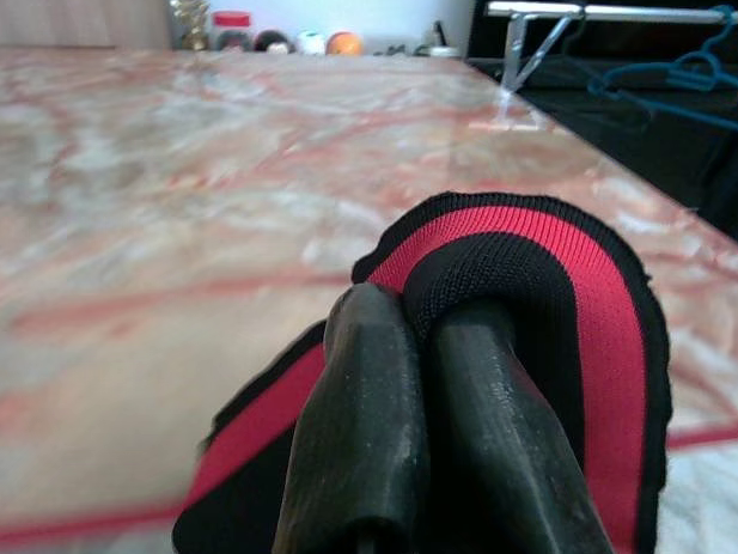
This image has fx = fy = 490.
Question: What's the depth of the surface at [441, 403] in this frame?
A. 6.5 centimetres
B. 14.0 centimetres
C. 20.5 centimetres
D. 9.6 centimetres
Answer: A

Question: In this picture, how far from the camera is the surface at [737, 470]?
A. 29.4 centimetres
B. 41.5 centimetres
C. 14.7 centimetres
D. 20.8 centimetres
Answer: D

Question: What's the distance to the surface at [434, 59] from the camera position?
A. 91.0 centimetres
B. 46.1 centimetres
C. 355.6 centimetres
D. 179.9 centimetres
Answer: A

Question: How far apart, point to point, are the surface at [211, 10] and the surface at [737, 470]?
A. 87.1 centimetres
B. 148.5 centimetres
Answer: B

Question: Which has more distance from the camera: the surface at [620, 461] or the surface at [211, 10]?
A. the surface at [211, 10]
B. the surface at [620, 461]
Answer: A

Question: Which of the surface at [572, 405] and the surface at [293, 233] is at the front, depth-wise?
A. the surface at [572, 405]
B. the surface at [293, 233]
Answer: A

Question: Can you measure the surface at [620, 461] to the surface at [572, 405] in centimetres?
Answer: 1.5 centimetres

